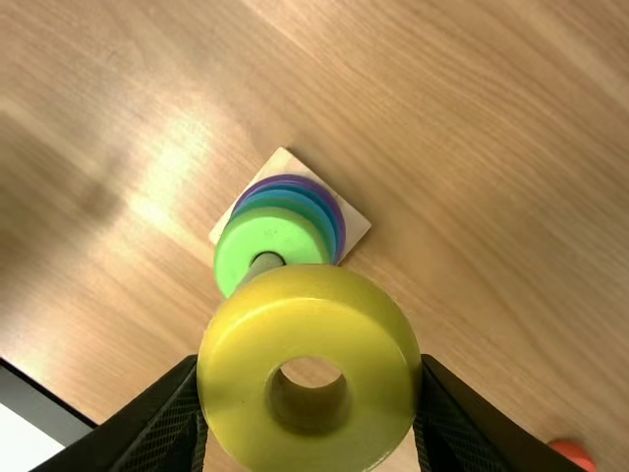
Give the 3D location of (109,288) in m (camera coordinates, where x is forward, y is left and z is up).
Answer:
(0.301, 0.158, -0.040)

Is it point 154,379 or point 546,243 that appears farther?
point 154,379

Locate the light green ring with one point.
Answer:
(234,245)

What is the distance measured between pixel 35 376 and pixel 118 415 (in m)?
0.332

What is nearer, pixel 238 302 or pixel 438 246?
pixel 238 302

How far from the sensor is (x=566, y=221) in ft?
0.920

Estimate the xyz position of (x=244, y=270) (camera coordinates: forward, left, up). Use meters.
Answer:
(0.173, 0.029, -0.015)

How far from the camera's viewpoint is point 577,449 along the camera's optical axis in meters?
0.302

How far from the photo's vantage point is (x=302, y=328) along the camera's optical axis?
7.2cm

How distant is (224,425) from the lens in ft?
0.253

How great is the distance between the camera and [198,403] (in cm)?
8.7

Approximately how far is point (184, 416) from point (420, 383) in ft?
0.165

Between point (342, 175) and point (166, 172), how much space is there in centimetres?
13.0

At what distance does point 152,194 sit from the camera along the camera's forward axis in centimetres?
28.6

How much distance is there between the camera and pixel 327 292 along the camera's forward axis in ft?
0.243

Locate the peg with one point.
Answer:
(263, 266)

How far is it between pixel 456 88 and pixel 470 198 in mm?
78

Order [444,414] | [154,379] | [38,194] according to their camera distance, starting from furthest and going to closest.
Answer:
[154,379] → [38,194] → [444,414]

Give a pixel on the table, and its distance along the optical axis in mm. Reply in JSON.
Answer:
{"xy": [472, 188], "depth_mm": 278}

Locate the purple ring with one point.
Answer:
(339, 217)

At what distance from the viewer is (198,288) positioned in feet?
0.982
